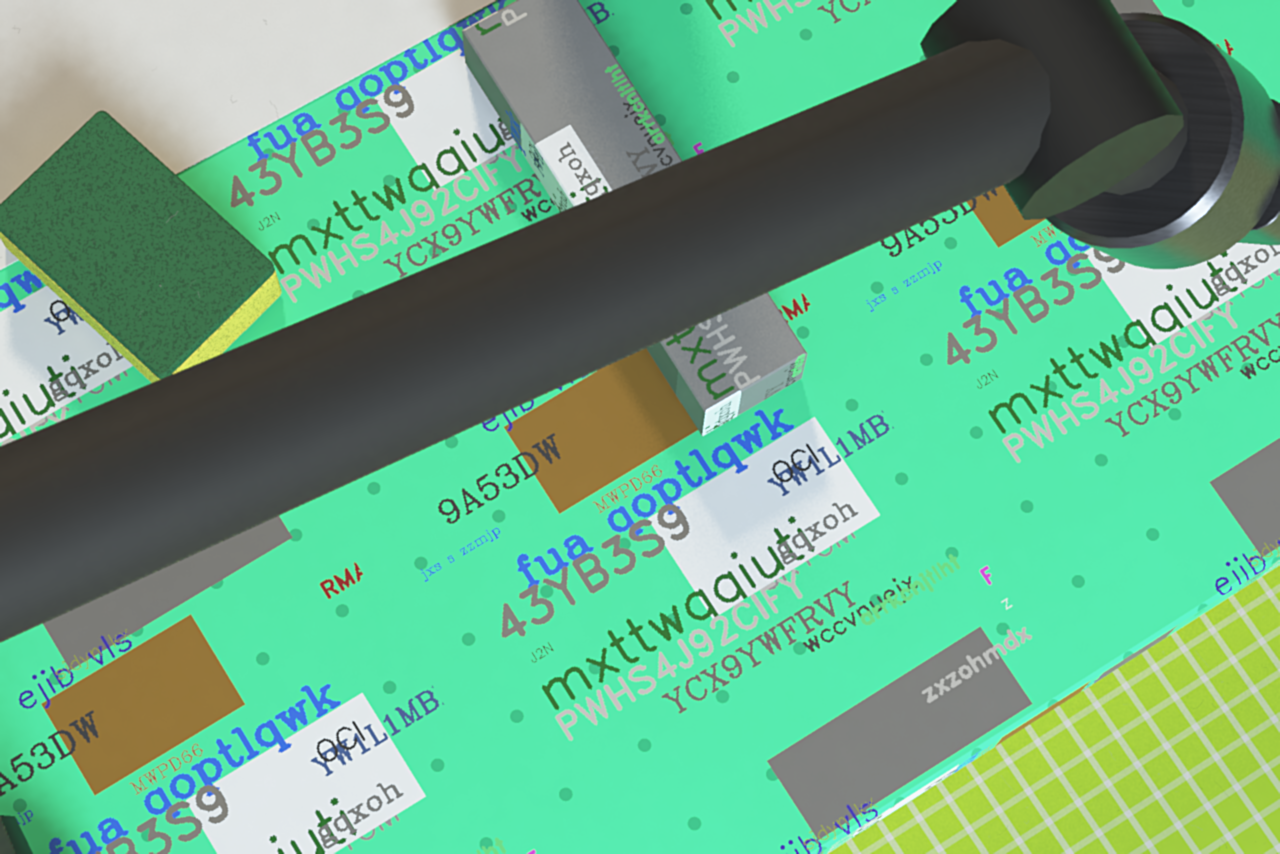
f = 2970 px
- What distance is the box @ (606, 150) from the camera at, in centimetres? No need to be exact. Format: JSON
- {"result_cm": 121}
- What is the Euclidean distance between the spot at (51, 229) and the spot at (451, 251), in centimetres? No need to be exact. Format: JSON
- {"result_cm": 16}
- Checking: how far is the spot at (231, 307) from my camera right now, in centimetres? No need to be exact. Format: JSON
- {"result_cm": 119}
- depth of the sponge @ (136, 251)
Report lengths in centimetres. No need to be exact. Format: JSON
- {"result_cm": 119}
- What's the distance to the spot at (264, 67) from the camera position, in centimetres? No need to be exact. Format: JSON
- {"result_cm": 125}
